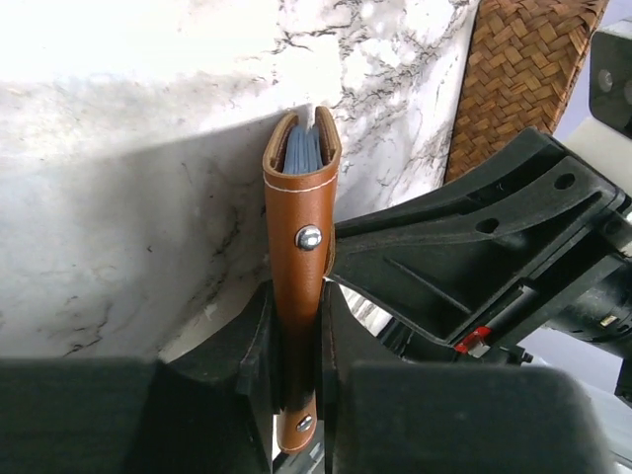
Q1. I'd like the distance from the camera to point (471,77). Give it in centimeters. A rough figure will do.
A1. Approximately 32 centimeters

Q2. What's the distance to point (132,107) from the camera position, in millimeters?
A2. Approximately 93 millimeters

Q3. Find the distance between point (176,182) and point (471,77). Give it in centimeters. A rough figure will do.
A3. Approximately 30 centimeters

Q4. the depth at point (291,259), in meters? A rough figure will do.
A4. Approximately 0.10 meters

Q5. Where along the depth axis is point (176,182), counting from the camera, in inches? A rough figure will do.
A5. Approximately 4 inches

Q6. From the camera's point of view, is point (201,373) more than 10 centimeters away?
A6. No

